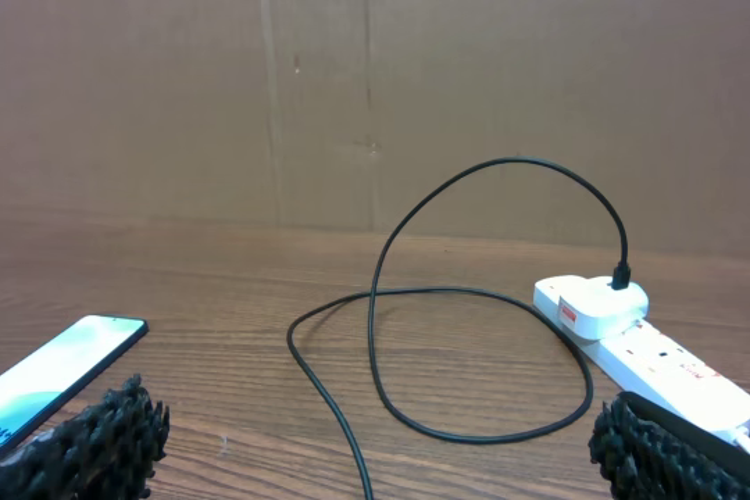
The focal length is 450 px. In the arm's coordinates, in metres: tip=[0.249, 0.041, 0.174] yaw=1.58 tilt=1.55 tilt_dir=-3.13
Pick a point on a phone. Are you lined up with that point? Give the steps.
Phone: pixel (0, 414)
Where the gripper would land if it went straight down: below the picture
Gap right in the picture ≈ -0.300 m
Gap up in the picture ≈ 0.176 m
Picture right, in the arm's axes = (cos(yaw), sin(yaw)) = (cos(1.58), sin(1.58)) = (-0.009, 1.000)
Picture up, in the arm's axes = (-sin(yaw), cos(yaw)) = (-1.000, -0.009)
Move = gap right × picture right + gap up × picture up = -0.300 × (-0.009, 1.000) + 0.176 × (-1.000, -0.009) = (-0.173, -0.302) m
Target = tip + move = (0.249, 0.041) + (-0.173, -0.302) = (0.076, -0.261) m
Distance to move = √((-0.173)² + (-0.302)²) = 0.348 m
Lined up (within 0.02 m)? 0.348 ≥ 0.02, so no
